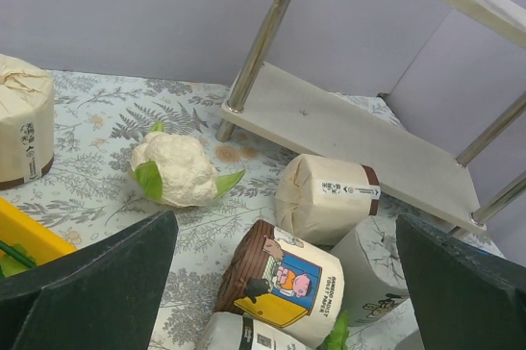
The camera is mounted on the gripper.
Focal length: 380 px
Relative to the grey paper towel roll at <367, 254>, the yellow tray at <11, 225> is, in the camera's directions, 14 inches to the left, 2 inches up and 3 inches back.
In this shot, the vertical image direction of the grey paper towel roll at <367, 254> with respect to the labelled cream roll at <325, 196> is down.
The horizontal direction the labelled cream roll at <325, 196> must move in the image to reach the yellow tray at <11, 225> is left.
